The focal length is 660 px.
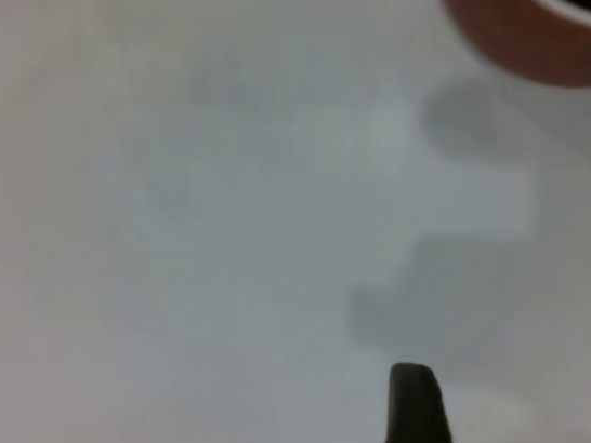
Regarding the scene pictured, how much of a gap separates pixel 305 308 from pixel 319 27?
10.8 cm

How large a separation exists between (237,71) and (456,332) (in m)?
0.13

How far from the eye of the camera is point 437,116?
24.4 centimetres

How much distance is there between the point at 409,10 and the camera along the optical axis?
9.45 inches

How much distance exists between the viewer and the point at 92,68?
26.2 cm

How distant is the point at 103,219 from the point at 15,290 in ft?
0.17

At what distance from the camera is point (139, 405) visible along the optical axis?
280mm

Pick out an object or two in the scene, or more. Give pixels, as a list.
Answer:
- red cup [534,42]

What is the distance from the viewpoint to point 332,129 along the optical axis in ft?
0.82

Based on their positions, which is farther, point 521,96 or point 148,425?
point 148,425

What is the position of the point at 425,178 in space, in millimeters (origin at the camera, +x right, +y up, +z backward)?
(49, 16, -248)

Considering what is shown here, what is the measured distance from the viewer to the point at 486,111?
241mm

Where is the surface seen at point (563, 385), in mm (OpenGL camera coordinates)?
(101, -62, -250)

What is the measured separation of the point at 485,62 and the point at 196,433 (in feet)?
0.61

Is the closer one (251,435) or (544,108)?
(544,108)

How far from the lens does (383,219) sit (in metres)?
0.25

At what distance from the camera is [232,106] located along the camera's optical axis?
0.839 ft
